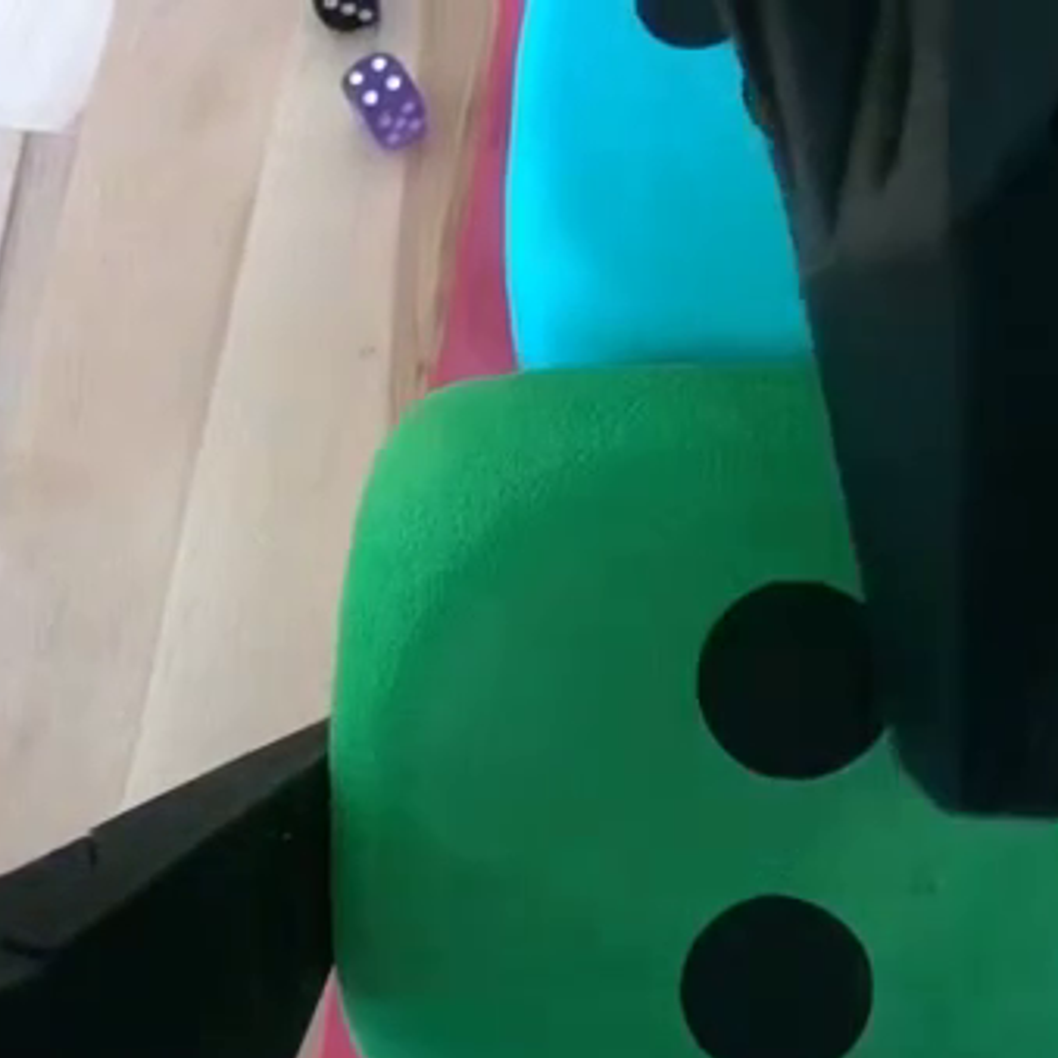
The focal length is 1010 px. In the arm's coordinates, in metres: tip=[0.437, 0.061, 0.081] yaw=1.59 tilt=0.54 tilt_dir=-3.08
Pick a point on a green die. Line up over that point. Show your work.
Green die: at (747, 750)
Where the gripper would land: (750, 746)
Error right in the picture ~ -0.002 m
Error up in the picture ~ -0.001 m
Picture right, in the arm's axes = (cos(yaw), sin(yaw)) = (cos(1.59), sin(1.59)) = (-0.019, 1.000)
Picture up, in the arm's axes = (-sin(yaw), cos(yaw)) = (-1.000, -0.019)
Move = error right * picture right + error up * picture up = -0.002 * (-0.019, 1.000) + (-0.001) * (-1.000, -0.019) = (0.001, -0.002) m
New position = tip + move = (0.437, 0.061) + (0.001, -0.002) = (0.438, 0.059) m
Length of the move = sqrt(0.001**2 + (-0.002)**2) = 0.002 m
Lined up before moving (within 0.02 m)? 0.002 < 0.02, so yes
